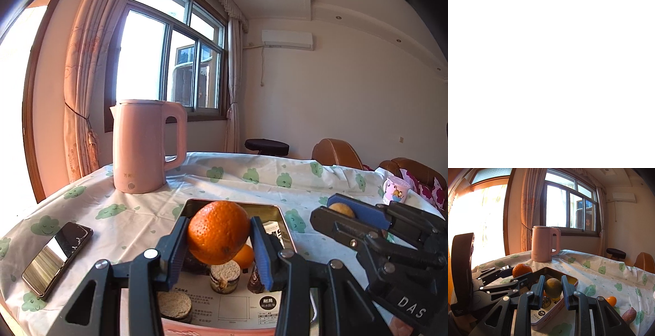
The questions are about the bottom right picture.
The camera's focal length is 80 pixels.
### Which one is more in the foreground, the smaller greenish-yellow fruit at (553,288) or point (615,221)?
Looks like the smaller greenish-yellow fruit at (553,288).

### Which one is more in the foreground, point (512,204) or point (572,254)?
Looks like point (572,254).

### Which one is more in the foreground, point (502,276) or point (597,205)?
Looks like point (502,276).

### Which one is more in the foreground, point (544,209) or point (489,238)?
Looks like point (489,238).

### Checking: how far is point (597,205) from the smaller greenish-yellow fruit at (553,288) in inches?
Best guess: 102.4 inches.

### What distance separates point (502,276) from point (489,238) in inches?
~43.1 inches

